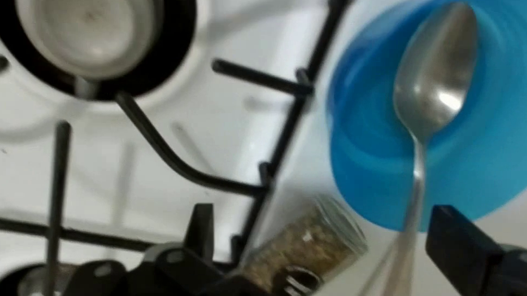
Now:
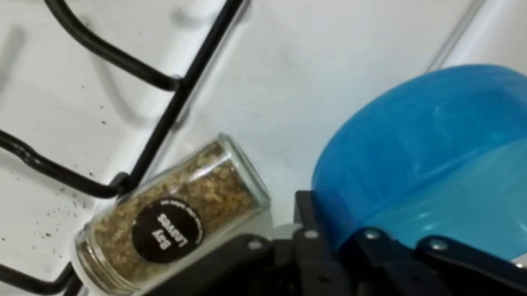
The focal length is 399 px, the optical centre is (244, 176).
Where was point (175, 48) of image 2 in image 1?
[253, 130]
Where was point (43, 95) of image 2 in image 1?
[157, 187]
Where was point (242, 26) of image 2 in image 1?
[311, 115]
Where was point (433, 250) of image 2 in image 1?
on the gripper
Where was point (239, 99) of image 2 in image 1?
[316, 167]
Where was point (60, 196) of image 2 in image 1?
hidden
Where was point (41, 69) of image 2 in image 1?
[152, 170]
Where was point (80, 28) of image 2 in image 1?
[197, 177]
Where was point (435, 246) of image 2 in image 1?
on the gripper
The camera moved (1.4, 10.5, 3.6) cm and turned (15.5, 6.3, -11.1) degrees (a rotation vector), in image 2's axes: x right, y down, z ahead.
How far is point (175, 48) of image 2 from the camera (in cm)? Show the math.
In image 1: (253, 130)
Lens distortion: small
With the camera's turn undone = (253, 130) rotated by (-15.5, -6.3, 11.1) degrees = (207, 236)
Parallax in y = 236 - 48 = 188 px
Pixels from centre = 236 - 176 = 60 px
Depth = (focal length × move down - pixels from centre × move ahead) / parallax = (399 × 10.5 - 60 × 3.6) / 188 = (4189.5 - 216) / 188 = 3973.5 / 188 = 21.1 cm
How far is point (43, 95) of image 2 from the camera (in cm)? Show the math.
In image 1: (157, 187)
Lens distortion: small
With the camera's turn undone = (157, 187) rotated by (-15.5, -6.3, 11.1) degrees = (94, 277)
Parallax in y = 277 - 95 = 182 px
Pixels from centre = 277 - 176 = 101 px
Depth = (focal length × move down - pixels from centre × move ahead) / parallax = (399 × 10.5 - 101 × 3.6) / 182 = (4189.5 - 363.6) / 182 = 3825.9 / 182 = 21.0 cm
